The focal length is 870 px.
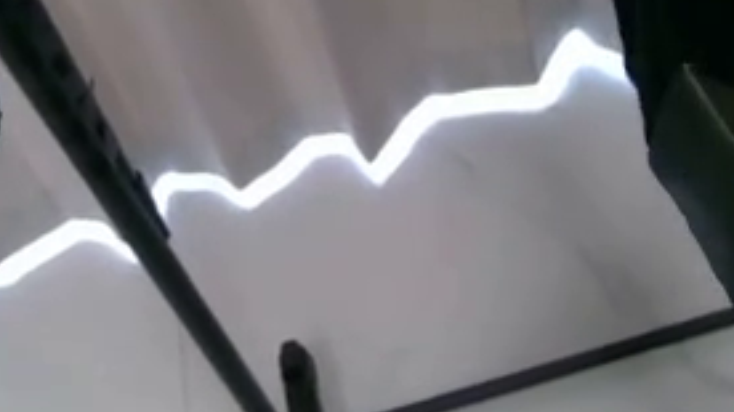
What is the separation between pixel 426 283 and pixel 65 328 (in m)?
0.499

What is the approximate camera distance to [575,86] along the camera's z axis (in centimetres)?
126.4

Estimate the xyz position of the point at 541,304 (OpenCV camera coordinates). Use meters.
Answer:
(0.199, 0.112, 1.061)

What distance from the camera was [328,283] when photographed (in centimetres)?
114.3

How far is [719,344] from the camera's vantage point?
98.4cm

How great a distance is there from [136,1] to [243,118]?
246 millimetres

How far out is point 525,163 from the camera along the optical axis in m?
1.196

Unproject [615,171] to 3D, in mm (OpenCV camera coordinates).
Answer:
(314, -47, 1159)

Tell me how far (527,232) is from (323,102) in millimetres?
350

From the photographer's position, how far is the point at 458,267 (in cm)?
111.7

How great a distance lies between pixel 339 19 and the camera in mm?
1178

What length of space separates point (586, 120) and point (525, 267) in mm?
250

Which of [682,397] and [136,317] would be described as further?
[136,317]

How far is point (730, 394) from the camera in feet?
3.107

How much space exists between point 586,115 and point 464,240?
0.259 meters

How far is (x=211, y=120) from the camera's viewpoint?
1233 mm

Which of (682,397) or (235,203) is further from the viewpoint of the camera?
(235,203)

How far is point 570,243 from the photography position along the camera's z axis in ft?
3.620

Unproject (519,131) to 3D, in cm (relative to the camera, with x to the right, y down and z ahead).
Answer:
(20.8, -10.6, 123.6)

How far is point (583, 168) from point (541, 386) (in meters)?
0.315
